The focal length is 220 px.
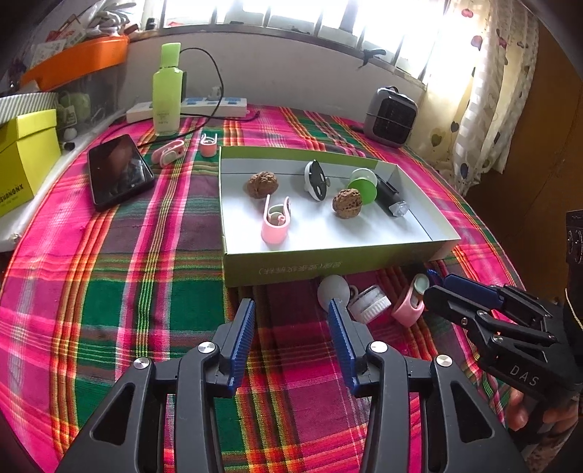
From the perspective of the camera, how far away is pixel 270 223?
0.551 feet

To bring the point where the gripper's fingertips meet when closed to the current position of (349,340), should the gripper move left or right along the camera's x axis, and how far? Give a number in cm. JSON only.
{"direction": "right", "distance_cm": 2.4}

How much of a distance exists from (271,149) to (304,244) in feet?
0.375

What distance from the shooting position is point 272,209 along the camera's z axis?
191mm

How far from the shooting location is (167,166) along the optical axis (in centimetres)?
22.5

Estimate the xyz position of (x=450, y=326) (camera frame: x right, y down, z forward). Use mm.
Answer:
(149, 74, 163)

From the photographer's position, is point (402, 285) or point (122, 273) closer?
point (122, 273)

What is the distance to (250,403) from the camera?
0.102 m

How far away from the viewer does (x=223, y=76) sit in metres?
0.440

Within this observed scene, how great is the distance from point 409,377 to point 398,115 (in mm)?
515

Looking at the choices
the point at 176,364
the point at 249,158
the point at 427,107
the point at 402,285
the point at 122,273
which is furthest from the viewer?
the point at 427,107

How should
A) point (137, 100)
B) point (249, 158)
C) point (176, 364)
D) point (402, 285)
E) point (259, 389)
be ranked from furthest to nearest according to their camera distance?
point (137, 100), point (249, 158), point (402, 285), point (259, 389), point (176, 364)

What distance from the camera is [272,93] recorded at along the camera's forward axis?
51.0 cm

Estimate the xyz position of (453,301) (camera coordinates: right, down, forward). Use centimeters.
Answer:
(10.9, 3.7, 11.9)

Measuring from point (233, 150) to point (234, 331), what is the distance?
0.618ft

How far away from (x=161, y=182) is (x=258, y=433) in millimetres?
240

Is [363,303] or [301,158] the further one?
[301,158]

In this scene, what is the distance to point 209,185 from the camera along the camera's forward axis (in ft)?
0.705

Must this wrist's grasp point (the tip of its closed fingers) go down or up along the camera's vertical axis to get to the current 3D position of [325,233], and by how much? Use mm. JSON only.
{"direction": "up", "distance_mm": 47}

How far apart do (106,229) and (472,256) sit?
43.7cm

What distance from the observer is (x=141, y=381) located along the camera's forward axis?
5.3cm

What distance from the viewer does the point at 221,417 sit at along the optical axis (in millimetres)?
93

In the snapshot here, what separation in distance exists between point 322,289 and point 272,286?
35 millimetres

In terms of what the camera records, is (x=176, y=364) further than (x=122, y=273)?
No

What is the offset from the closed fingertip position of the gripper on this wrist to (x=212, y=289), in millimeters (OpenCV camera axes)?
(-54, -6, 14)

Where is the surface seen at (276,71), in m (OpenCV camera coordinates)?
(-0.040, -0.470, 0.465)

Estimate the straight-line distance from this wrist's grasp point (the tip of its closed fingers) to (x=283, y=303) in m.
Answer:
0.020
